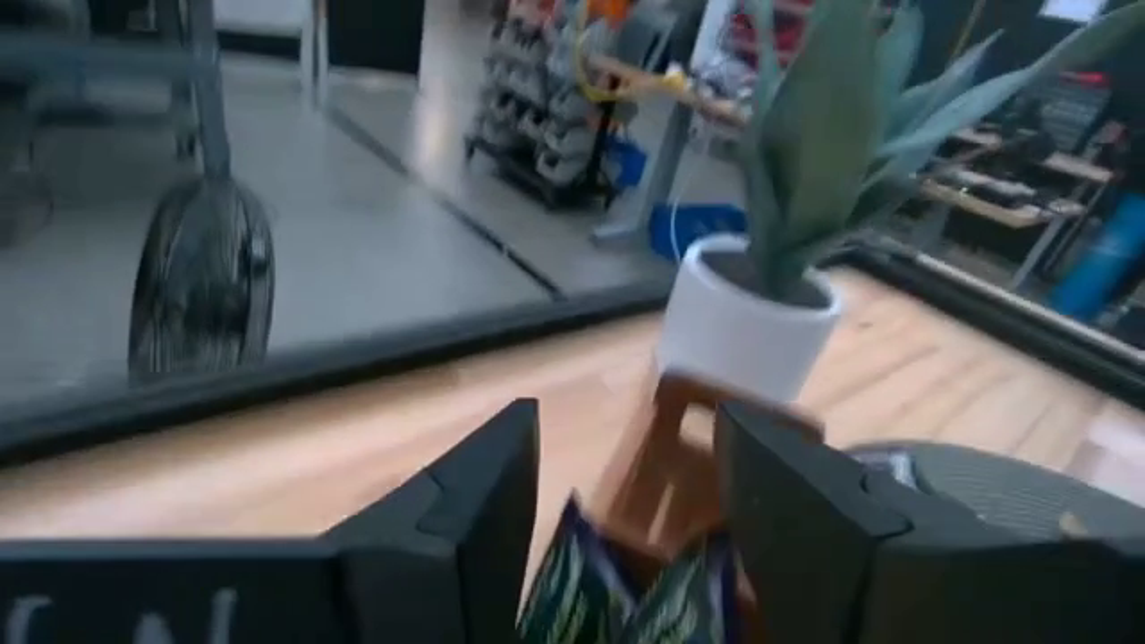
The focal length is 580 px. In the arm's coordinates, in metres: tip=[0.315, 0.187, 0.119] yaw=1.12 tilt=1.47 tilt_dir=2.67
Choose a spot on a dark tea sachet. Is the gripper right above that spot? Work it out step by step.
Dark tea sachet: at (625, 582)
Where the gripper would land: below the image
Gap right in the image ≈ 0.017 m
Gap up in the image ≈ 0.017 m
Image right, in the arm's axes = (cos(yaw), sin(yaw)) = (cos(1.12), sin(1.12)) = (0.436, 0.900)
Image up, in the arm's axes = (-sin(yaw), cos(yaw)) = (-0.900, 0.436)
Move = gap right × image right + gap up × image up = 0.017 × (0.436, 0.900) + 0.017 × (-0.900, 0.436) = (-0.008, 0.023) m
New position = tip + move = (0.315, 0.187) + (-0.008, 0.023) = (0.307, 0.210) m
Distance to move = √((-0.008)² + 0.023²) = 0.024 m
Lined up (within 0.02 m)? 0.024 ≥ 0.02, so no
